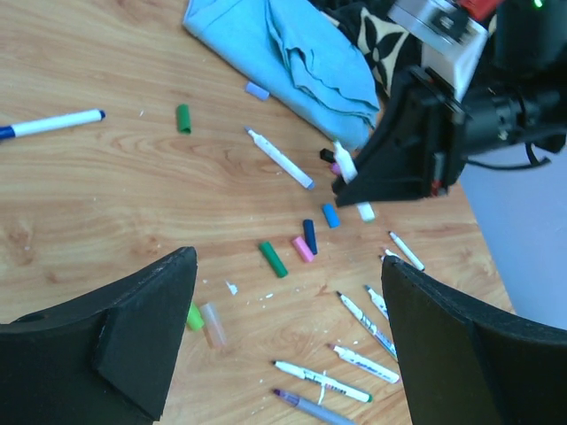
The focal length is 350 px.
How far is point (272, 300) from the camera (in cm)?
34.9
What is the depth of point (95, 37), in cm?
33.5
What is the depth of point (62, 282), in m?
0.245
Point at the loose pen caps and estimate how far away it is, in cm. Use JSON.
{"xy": [309, 236], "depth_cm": 40.3}
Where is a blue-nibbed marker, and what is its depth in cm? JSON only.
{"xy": [55, 123], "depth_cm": 27.6}
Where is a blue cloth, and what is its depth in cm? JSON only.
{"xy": [283, 53], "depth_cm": 45.6}
